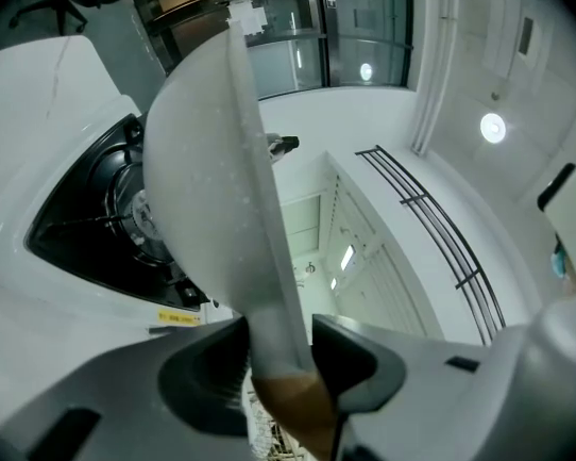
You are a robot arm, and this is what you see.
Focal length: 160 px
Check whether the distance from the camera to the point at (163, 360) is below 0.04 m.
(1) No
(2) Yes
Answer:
(1)
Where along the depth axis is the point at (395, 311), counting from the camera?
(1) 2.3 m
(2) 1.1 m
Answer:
(1)
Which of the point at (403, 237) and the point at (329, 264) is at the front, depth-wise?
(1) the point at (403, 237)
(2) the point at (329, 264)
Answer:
(1)
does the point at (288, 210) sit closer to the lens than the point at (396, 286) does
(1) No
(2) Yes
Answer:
(1)
